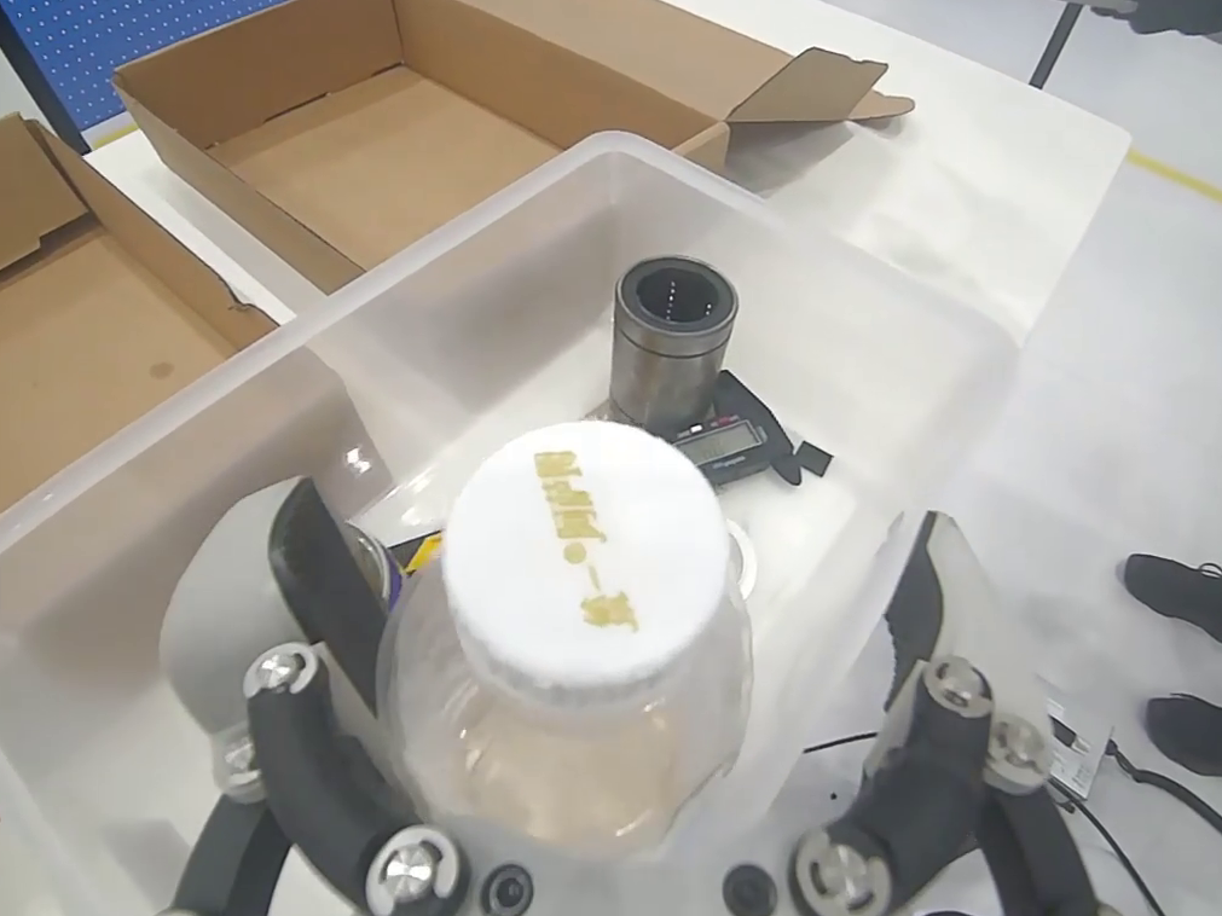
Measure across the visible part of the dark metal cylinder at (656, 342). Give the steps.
Actual size ≈ 4.6 cm
Edges: (615, 331), (723, 361)
Size in pixels = √((723 − 615)² + (361 − 331)²) = 112 px
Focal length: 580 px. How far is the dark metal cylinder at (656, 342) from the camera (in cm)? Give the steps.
Distance from the camera = focal length × actual size ÷ size in pixels = 580 × 4.6 ÷ 112 = 23.8 cm
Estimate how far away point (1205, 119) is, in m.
2.155
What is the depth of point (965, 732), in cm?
7.7
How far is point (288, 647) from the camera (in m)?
0.087
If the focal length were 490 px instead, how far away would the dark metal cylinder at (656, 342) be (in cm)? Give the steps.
Distance from the camera = focal length × actual size ÷ size in pixels = 490 × 4.6 ÷ 112 = 20.1 cm
